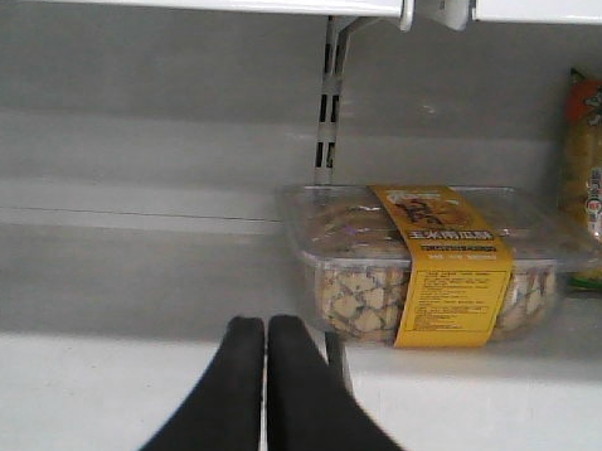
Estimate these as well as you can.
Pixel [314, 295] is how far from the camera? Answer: 19.4 inches
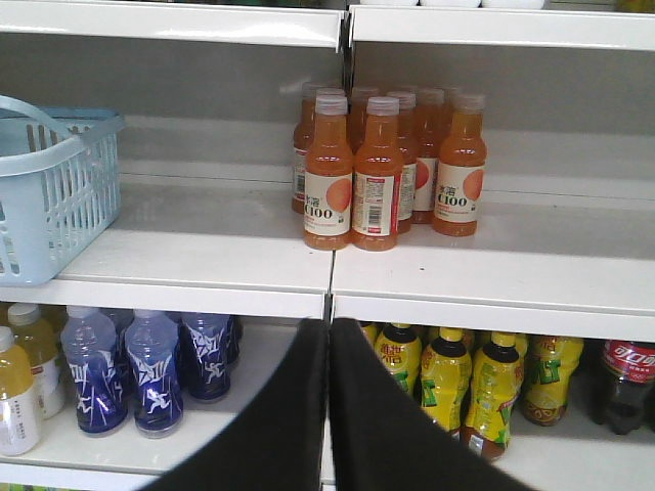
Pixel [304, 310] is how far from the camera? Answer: 23.2 inches
